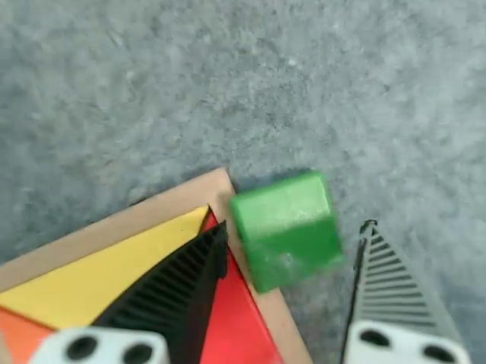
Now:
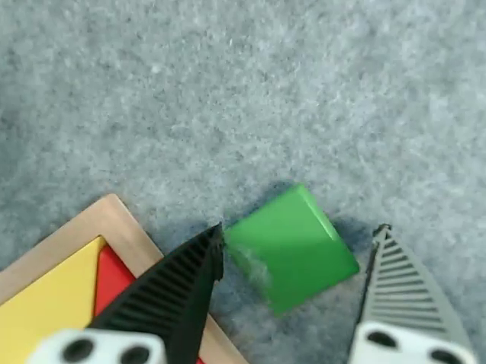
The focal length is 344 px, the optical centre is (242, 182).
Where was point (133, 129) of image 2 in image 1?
[253, 113]
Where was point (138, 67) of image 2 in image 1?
[272, 57]
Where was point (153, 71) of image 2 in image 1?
[289, 63]
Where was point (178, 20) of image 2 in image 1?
[320, 21]
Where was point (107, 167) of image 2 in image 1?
[219, 142]
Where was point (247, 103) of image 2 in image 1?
[365, 108]
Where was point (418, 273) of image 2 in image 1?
on the gripper
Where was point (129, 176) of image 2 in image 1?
[238, 155]
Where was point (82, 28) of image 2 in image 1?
[227, 12]
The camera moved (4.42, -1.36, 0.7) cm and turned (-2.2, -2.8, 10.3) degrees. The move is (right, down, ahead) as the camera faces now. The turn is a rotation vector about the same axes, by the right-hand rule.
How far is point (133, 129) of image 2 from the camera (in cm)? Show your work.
In image 1: (253, 113)
Lens distortion: small
Corrected for the turn = (253, 113) rotated by (2.2, 2.8, -10.3) degrees = (256, 97)
Parallax in x = 256 - 133 = 123 px
Pixels from centre = 256 - 242 = 14 px
Depth = (focal length × move right - pixels from centre × move ahead) / parallax = (344 × 4.42 - 14 × 0.7) / 123 = (1520.48 - 9.8) / 123 = 1510.68 / 123 = 12.3 cm
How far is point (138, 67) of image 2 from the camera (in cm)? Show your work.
In image 1: (272, 57)
Lens distortion: small
Corrected for the turn = (272, 57) rotated by (2.2, 2.8, -10.3) degrees = (265, 36)
Parallax in x = 265 - 138 = 127 px
Pixels from centre = 265 - 242 = 23 px
Depth = (focal length × move right - pixels from centre × move ahead) / parallax = (344 × 4.42 - 23 × 0.7) / 127 = (1520.48 - 16.1) / 127 = 1504.38 / 127 = 11.8 cm
